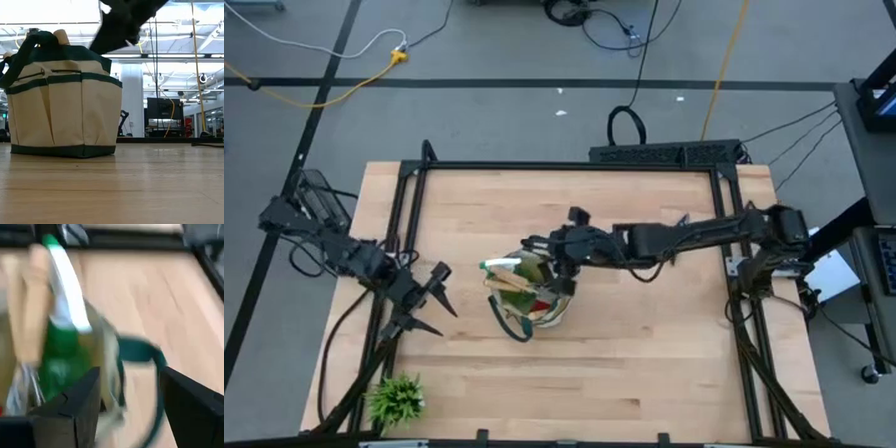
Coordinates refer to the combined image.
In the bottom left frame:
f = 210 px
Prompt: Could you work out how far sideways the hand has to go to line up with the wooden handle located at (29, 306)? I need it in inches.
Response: 3.1 inches left, more or less.

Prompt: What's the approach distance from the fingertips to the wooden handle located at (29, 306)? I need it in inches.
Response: 2.9 inches.

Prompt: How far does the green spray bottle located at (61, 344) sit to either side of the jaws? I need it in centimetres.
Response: It's 5.4 centimetres left.

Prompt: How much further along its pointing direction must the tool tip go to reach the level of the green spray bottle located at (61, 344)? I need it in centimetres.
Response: About 7.4 centimetres along the axis.

